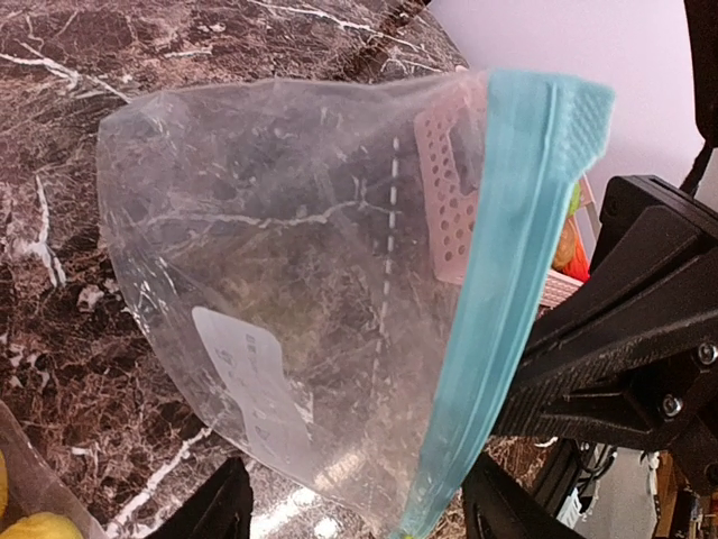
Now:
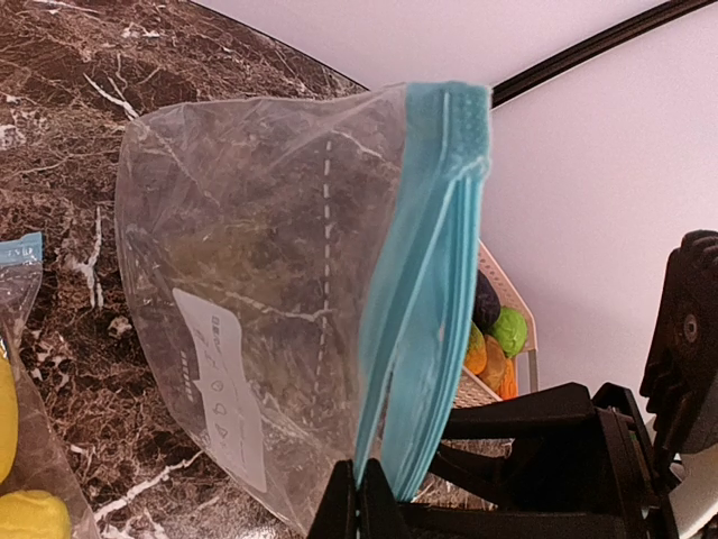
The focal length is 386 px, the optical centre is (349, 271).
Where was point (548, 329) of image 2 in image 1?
[601, 180]
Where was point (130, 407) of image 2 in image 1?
[124, 385]
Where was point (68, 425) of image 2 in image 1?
[63, 427]
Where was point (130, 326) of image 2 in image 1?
[102, 293]
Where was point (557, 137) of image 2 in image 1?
out of view
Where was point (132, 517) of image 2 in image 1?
[160, 508]
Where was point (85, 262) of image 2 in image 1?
[36, 240]
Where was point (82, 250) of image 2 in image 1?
[29, 229]
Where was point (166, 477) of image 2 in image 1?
[187, 454]
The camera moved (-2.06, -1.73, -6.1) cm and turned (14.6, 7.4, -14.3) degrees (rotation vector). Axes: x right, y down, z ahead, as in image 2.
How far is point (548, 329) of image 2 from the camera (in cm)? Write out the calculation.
Same point in image 1: (601, 180)
Lens distortion: too large to triangulate
Depth by eye ≈ 66.0 cm
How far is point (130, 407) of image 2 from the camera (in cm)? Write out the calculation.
Same point in image 1: (124, 385)
Lens distortion: too large to triangulate
Depth by eye ≈ 20.0 cm
